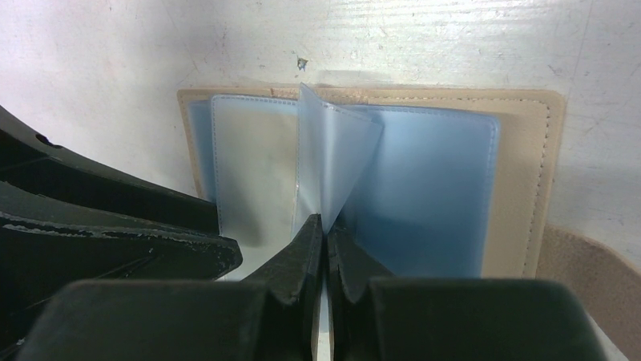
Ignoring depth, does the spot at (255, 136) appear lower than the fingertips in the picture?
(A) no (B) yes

(A)

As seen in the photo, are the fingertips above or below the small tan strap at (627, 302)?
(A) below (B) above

(B)

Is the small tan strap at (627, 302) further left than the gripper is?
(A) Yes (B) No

(B)

